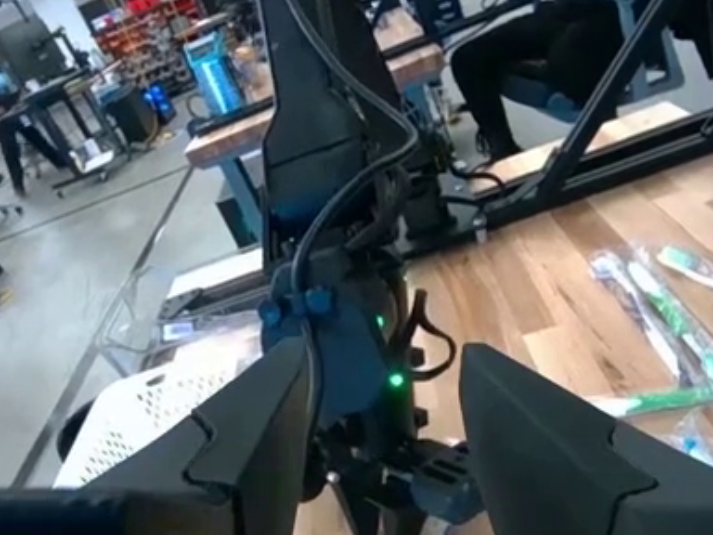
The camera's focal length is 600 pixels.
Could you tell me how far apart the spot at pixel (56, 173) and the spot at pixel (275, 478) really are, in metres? 7.033 m
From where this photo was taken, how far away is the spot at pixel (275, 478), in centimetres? 7.6 cm
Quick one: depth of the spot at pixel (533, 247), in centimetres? 70.5 cm
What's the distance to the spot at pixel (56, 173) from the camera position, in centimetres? 626.3 cm
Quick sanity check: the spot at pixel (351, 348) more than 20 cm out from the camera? yes
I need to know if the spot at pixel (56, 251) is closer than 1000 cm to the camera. yes
